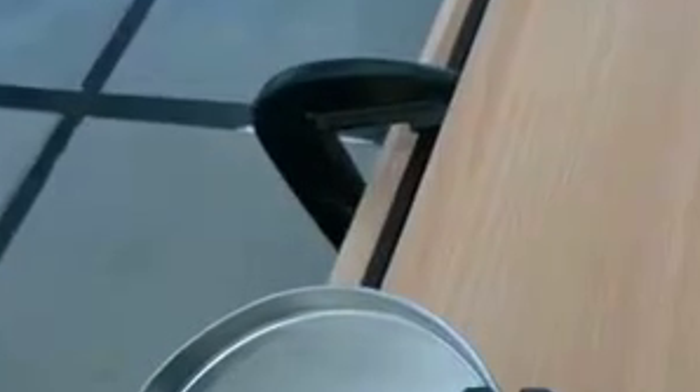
How far do you reckon the spot at (123,5) is from the black clamp at (348,109)?
(a) 1.13 m
(b) 1.78 m
Answer: (b)
Estimate how far from the lens the black clamp at (348,109) is.
(a) 0.49 m
(b) 0.30 m
Answer: (b)
What's the camera depth reading for the spot at (123,5)?
(a) 1.95 m
(b) 3.21 m
Answer: (a)
